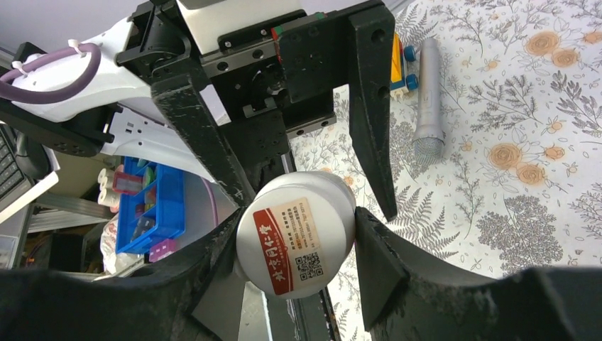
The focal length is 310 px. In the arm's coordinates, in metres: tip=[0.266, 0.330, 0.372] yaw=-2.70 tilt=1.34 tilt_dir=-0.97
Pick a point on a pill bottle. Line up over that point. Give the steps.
Pill bottle: at (295, 234)
Where the gripper would land: (455, 273)
Gap right in the image ≈ 0.016 m (as if seen from straight overhead; perspective puts the point's pixel left of the landing spot)
Gap up in the image ≈ -0.018 m (as if seen from straight overhead; perspective puts the point's pixel above the landing spot)
Image right, in the arm's axes = (cos(yaw), sin(yaw)) = (cos(-2.70), sin(-2.70)) = (-0.904, -0.427)
Image up, in the arm's axes = (-sin(yaw), cos(yaw)) = (0.427, -0.904)
Move = gap right × image right + gap up × image up = 0.016 × (-0.904, -0.427) + (-0.018) × (0.427, -0.904) = (-0.022, 0.009) m
Goal = tip + move = (0.266, 0.330) + (-0.022, 0.009) = (0.244, 0.339) m
Length of the move = √((-0.022)² + 0.009²) = 0.024 m
Already lined up (within 0.02 m)? 0.024 ≥ 0.02, so no
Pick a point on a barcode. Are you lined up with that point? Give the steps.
Barcode: at (308, 262)
Where the gripper would land: (455, 273)
Gap right in the image ≈ 0.016 m (as if seen from straight overhead; perspective puts the point's pixel left of the landing spot)
Gap up in the image ≈ -0.027 m (as if seen from straight overhead; perspective puts the point's pixel above the landing spot)
Image right, in the arm's axes = (cos(yaw), sin(yaw)) = (cos(-2.70), sin(-2.70)) = (-0.904, -0.427)
Image up, in the arm's axes = (-sin(yaw), cos(yaw)) = (0.427, -0.904)
Move = gap right × image right + gap up × image up = 0.016 × (-0.904, -0.427) + (-0.027) × (0.427, -0.904) = (-0.026, 0.018) m
Goal = tip + move = (0.266, 0.330) + (-0.026, 0.018) = (0.240, 0.348) m
Length of the move = √((-0.026)² + 0.018²) = 0.032 m
Lined up (within 0.02 m)? 0.032 ≥ 0.02, so no
